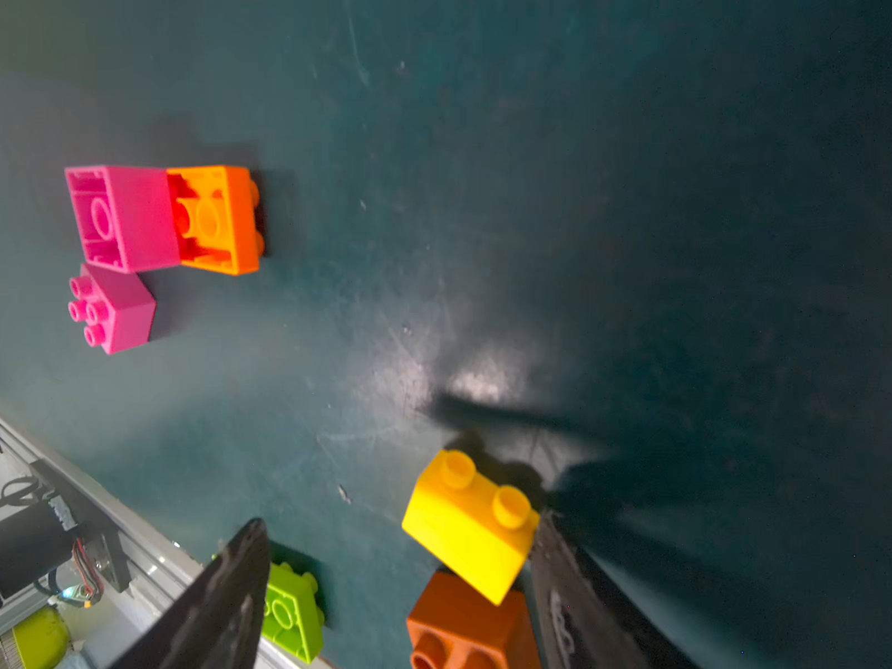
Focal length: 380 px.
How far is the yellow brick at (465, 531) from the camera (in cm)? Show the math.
Real size ≈ 2.5 cm
Opposite edges: (443, 562), (498, 486)
Size in the image = √((498 - 443)² + (562 - 486)²) = 94 px
Depth = focal length × real size / size in the image = 380 × 2.5 / 94 = 10.1 cm
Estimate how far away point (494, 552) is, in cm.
9.5
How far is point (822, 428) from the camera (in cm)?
7.0
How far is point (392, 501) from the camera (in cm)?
13.6
